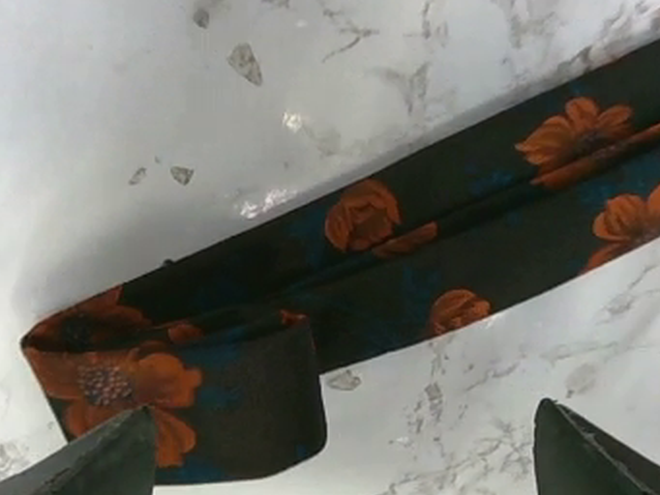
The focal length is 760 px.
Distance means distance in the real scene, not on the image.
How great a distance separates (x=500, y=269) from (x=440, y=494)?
9.8cm

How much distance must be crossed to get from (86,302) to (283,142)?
6.9 centimetres

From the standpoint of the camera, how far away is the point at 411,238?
0.749ft

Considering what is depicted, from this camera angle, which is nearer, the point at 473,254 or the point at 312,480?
the point at 473,254

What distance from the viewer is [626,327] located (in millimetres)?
272

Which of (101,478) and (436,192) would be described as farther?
(436,192)

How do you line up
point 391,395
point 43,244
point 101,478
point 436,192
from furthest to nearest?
point 391,395
point 436,192
point 43,244
point 101,478

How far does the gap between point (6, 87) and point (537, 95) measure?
0.476 feet

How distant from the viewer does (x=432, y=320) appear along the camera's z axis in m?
0.231

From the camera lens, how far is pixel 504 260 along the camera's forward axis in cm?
22.9

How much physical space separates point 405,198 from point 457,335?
0.056 meters

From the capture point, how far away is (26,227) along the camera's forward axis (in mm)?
202

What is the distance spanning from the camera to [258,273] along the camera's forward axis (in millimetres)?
218

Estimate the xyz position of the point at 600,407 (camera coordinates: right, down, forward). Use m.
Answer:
(0.104, 0.061, 0.283)

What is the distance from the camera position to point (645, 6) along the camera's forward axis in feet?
0.751

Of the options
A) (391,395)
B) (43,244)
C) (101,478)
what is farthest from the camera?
(391,395)

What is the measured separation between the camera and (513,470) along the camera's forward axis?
28.3 centimetres

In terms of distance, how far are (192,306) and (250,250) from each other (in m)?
0.023

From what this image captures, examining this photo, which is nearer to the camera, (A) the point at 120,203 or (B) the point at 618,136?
(A) the point at 120,203

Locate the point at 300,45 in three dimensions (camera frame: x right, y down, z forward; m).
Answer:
(-0.007, -0.052, 0.206)

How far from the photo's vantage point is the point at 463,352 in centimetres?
25.6

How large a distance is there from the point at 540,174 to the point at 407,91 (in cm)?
5.0

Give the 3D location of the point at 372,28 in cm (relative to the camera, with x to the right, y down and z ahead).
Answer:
(1.2, -5.8, 20.9)
